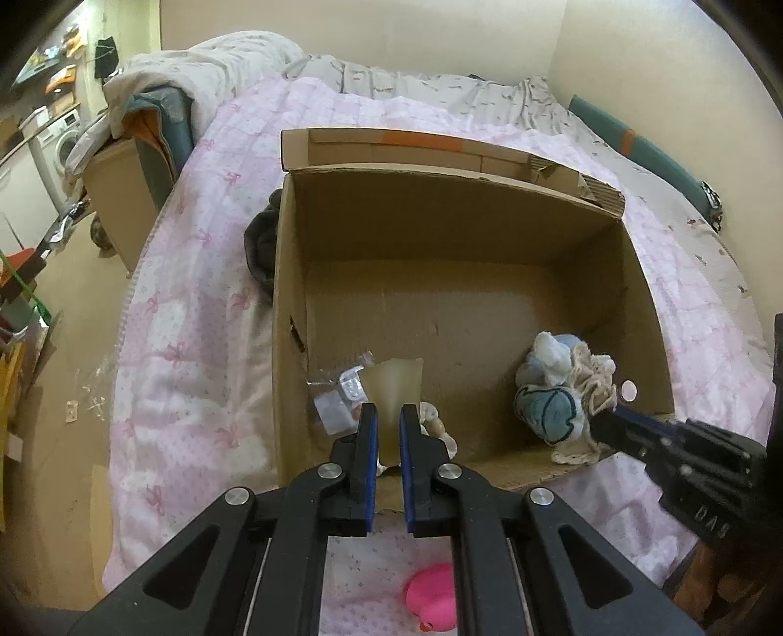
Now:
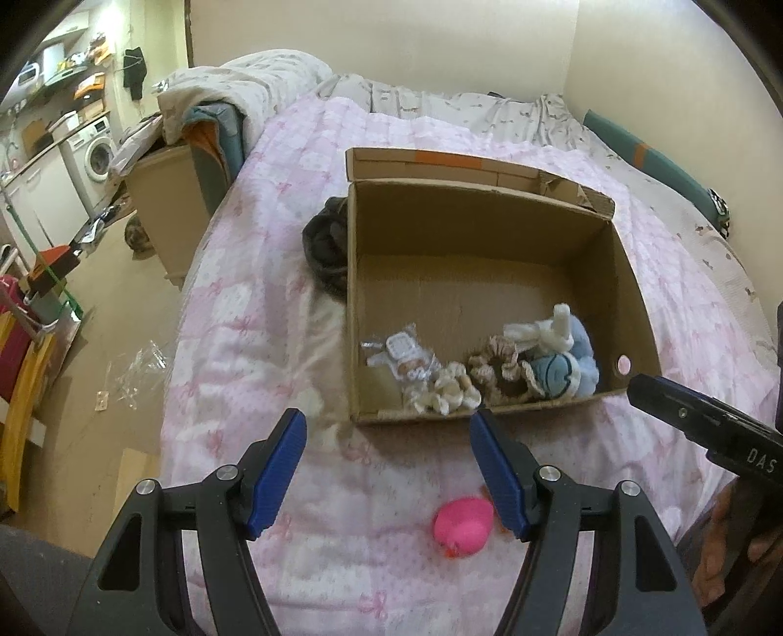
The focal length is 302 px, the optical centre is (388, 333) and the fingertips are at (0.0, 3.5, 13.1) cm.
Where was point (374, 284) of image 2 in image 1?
[326, 300]
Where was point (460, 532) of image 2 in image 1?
[434, 611]
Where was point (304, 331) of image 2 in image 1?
[245, 360]
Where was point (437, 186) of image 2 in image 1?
[406, 172]
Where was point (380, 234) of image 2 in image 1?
[333, 234]
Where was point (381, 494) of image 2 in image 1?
[342, 564]
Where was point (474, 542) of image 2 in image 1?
[450, 618]
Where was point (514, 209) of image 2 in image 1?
[506, 202]
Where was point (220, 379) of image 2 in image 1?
[155, 422]
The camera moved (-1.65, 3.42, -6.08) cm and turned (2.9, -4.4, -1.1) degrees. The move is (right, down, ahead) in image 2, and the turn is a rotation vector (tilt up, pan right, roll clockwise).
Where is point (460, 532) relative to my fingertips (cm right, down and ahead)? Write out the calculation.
In image 1: (434, 611)
Lens distortion: too large to triangulate
Depth ≈ 16.8 cm
Right of the camera ≈ 4.9 cm
Down from the camera ≈ 13.6 cm
From the fingertips = (right, down, depth) - fingertips = (4.9, 13.6, 16.8) - (0.0, 3.5, 13.1) = (4.9, 10.1, 3.7) cm
Between the fingers? no
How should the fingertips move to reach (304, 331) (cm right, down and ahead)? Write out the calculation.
In image 1: (245, 360)
Lens distortion: small
Corrected for the turn = (245, 360) rotated by (-2.9, 4.4, 1.1) degrees = (271, 372)
Disparity in y = 372 - 331 = 41 px
Pixels from centre = 372 - 333 = 39 px
Depth = (focal length × move down - pixels from centre × move ahead) / disparity = (302 × 3.42 - 39 × (-6.08)) / 41 = (1032.84 - (-237.12)) / 41 = 1269.96 / 41 = 31.0 cm
Right of the camera ≈ -8.8 cm
Down from the camera ≈ -0.1 cm
From the fingertips = (right, down, depth) - fingertips = (-8.8, -0.1, 31.0) - (0.0, 3.5, 13.1) = (-8.8, -3.6, 17.9) cm
Between the fingers? no
